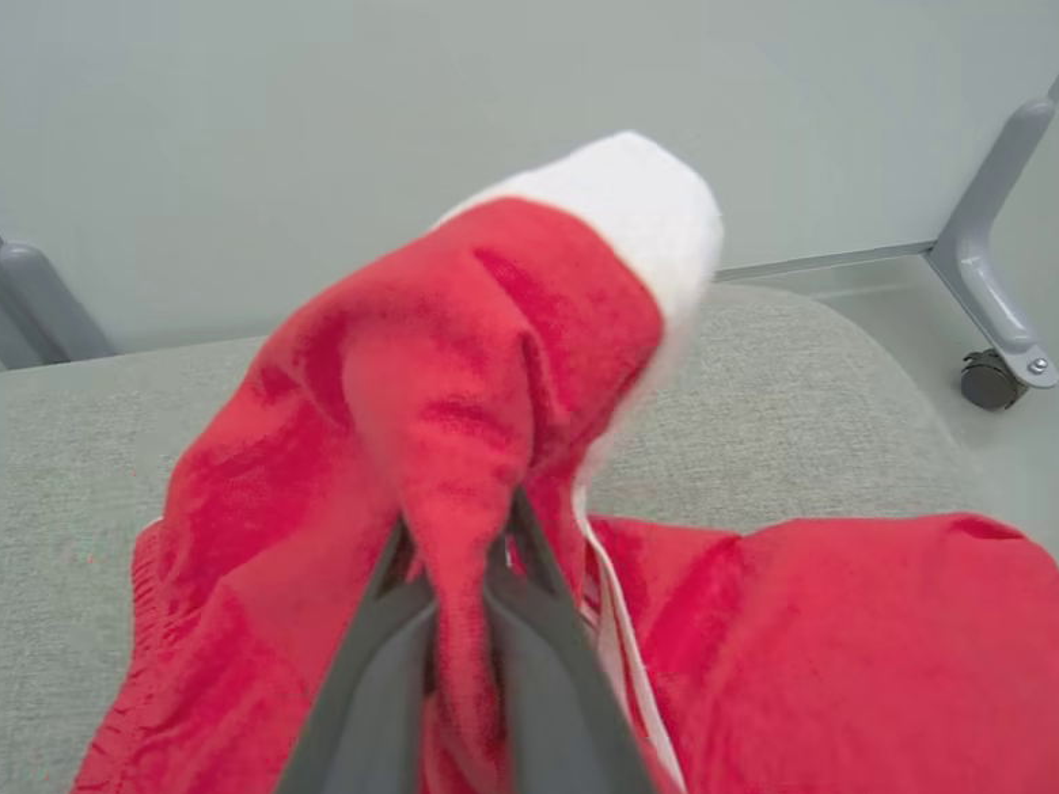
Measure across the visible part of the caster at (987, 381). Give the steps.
Real size: about 7.0 cm
Endpoints: (966, 357), (1010, 407)
Size in the image = sqrt((1010 - 966)^2 + (407 - 357)^2) = 67 px
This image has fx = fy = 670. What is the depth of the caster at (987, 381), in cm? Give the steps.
Depth = focal length * real size / size in the image = 670 * 7.0 / 67 = 70.0 cm
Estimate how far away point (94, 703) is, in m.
0.223
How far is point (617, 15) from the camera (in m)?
0.504
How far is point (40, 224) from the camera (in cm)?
59.4
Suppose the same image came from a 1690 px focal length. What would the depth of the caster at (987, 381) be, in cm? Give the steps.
Depth = focal length * real size / size in the image = 1690 * 7.0 / 67 = 176.6 cm
